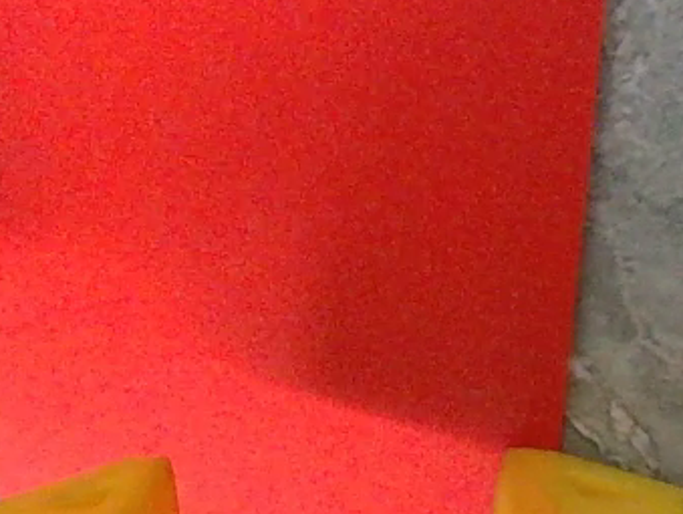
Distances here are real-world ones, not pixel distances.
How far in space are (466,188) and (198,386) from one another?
0.054m

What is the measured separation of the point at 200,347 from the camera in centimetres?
11.4

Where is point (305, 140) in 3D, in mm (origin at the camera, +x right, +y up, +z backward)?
(-4, 14, -93)

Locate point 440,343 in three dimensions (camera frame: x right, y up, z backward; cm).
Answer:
(1.2, -1.0, -9.3)

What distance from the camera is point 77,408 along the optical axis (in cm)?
13.5

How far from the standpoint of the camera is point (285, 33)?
0.293 ft

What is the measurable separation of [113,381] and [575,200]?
8.1 cm

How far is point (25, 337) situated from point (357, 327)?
0.068m

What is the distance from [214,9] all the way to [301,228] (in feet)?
0.095

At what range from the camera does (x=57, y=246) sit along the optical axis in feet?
0.406

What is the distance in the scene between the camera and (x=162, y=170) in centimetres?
10.7

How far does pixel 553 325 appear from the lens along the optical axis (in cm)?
8.5

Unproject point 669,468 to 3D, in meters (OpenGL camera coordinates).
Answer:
(0.035, -0.022, -0.085)

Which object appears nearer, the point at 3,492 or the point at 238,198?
the point at 238,198

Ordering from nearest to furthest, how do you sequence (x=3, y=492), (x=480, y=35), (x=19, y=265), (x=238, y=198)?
(x=480, y=35), (x=238, y=198), (x=19, y=265), (x=3, y=492)

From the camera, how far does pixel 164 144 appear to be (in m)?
0.105

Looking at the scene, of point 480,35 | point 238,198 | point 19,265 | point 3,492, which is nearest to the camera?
point 480,35

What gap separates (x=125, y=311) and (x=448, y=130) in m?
0.062

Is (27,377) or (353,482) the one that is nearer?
(353,482)

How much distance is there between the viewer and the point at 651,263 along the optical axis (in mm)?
78

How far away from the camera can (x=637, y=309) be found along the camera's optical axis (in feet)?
0.266

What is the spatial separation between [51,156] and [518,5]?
75mm

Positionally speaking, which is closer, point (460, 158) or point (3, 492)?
point (460, 158)
